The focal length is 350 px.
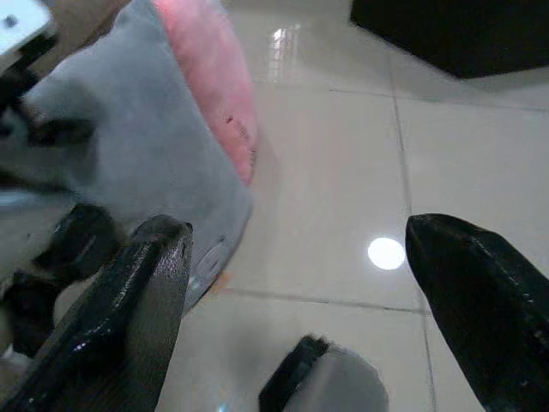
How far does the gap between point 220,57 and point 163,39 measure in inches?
4.57

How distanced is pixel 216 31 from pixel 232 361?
474 mm

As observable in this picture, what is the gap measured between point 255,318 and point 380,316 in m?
0.204

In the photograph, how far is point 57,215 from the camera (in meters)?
0.327

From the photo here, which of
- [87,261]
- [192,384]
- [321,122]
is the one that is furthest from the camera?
[321,122]

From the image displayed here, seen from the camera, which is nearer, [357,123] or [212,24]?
[212,24]

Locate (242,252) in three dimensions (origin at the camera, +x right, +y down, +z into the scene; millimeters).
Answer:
(-56, 85, 614)

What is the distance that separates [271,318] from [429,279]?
0.499 meters

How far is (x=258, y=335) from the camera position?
1.793 ft

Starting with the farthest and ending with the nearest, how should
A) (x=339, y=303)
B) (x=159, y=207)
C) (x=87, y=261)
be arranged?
(x=339, y=303), (x=159, y=207), (x=87, y=261)

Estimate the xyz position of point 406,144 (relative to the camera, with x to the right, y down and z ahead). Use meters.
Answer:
(0.289, -0.131, 0.759)

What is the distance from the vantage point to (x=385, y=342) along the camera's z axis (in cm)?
54.6

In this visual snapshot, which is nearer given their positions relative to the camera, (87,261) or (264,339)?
(87,261)

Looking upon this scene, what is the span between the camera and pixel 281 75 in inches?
33.55

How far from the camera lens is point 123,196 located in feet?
1.189

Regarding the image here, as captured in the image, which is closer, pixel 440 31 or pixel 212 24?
pixel 212 24

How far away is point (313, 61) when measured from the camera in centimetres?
88.3

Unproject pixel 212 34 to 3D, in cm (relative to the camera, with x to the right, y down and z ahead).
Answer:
(-8.2, -22.4, 45.6)

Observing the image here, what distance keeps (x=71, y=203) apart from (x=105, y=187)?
35 mm

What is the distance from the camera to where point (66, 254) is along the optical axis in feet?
1.087

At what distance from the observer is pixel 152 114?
367mm

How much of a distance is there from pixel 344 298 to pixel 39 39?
520 mm

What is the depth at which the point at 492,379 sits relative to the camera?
2.69 inches
